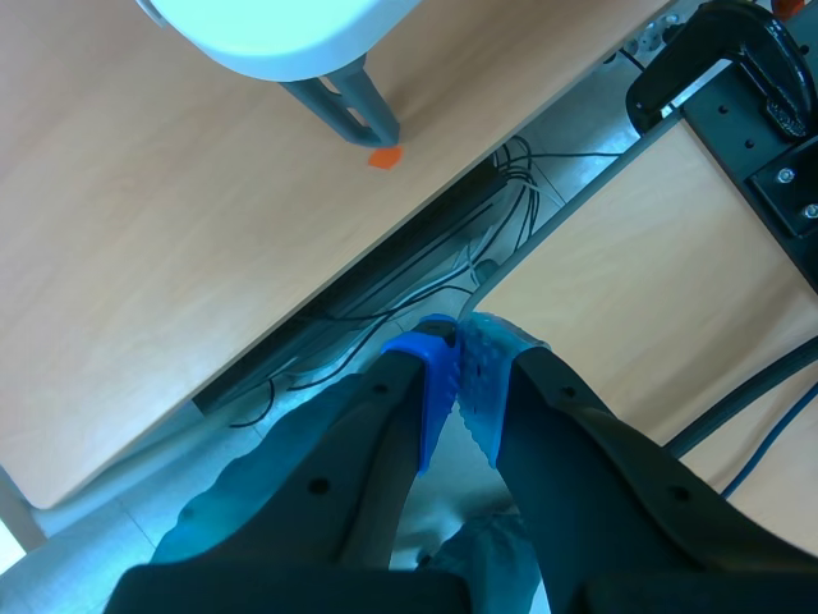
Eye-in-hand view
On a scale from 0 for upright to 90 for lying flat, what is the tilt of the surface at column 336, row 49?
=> 12°
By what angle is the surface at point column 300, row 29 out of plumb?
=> 69°
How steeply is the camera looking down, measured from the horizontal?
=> 77°
